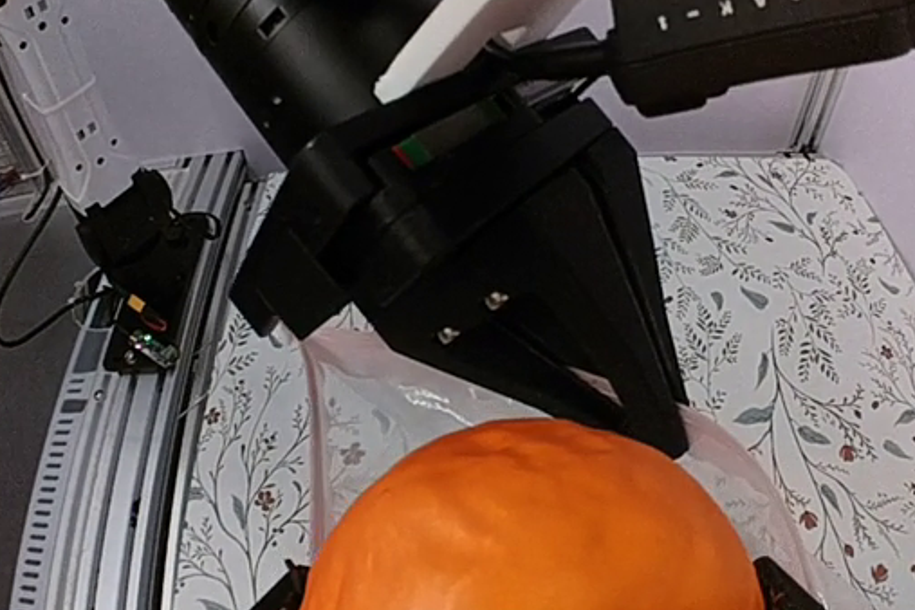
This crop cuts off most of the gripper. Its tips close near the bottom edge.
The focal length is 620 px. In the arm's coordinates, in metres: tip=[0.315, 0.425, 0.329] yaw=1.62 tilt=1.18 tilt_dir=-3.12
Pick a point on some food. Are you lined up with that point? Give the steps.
Food: pixel (535, 571)
Going straight down, the gripper lands at: (532, 597)
Error right in the picture ≈ -0.002 m
Error up in the picture ≈ -0.005 m, after correcting for the viewing angle (in raw pixels, the point is above the landing spot)
Picture right, in the arm's axes = (cos(yaw), sin(yaw)) = (cos(1.62), sin(1.62)) = (-0.049, 0.999)
Picture up, in the arm's axes = (-sin(yaw), cos(yaw)) = (-0.999, -0.049)
Move = error right × picture right + error up × picture up = -0.002 × (-0.049, 0.999) + (-0.005) × (-0.999, -0.049) = (0.005, -0.002) m
Target = tip + move = (0.315, 0.425) + (0.005, -0.002) = (0.320, 0.423) m
Distance to move = √(0.005² + (-0.002)²) = 0.005 m
Lined up (within 0.02 m)? 0.005 < 0.02, so yes
